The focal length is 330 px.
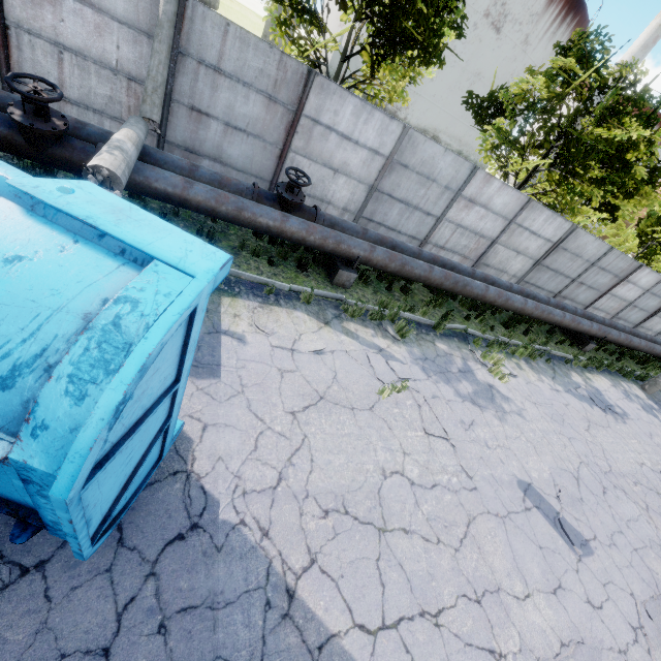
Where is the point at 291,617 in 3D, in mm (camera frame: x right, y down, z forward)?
(-402, 2972, 3428)

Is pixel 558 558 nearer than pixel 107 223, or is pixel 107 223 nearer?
pixel 107 223

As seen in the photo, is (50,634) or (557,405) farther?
(557,405)

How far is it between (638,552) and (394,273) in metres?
7.84

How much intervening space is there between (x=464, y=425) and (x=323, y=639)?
188 inches

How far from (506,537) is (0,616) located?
20.5 ft

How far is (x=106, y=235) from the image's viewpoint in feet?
6.94

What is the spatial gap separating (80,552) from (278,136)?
30.2 feet

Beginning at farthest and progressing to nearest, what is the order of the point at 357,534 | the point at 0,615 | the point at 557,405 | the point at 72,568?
the point at 557,405, the point at 357,534, the point at 72,568, the point at 0,615

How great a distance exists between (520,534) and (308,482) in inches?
153

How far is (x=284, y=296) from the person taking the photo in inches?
291

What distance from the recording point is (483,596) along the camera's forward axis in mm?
4520

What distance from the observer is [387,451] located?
219 inches

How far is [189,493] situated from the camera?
381 cm

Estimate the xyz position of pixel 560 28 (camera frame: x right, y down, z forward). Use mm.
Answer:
(43109, -56672, 62000)

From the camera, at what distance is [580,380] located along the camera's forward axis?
39.1 ft

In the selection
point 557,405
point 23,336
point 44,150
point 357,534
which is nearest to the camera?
point 23,336

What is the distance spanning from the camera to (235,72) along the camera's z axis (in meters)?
7.59

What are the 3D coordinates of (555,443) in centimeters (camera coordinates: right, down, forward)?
(551, 277, 811)

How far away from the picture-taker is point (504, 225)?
1245 centimetres

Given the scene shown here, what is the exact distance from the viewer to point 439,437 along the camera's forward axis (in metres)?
6.39

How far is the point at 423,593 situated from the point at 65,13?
11593mm

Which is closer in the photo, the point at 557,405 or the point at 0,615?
the point at 0,615
